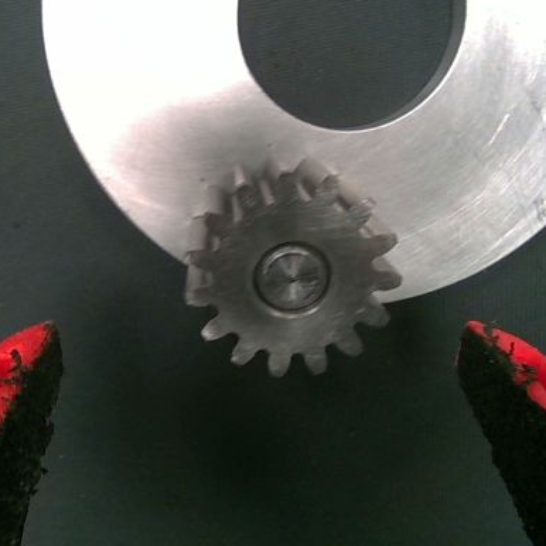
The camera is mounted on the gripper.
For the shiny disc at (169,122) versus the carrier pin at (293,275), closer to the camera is the carrier pin.
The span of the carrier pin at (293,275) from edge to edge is 1.4cm.
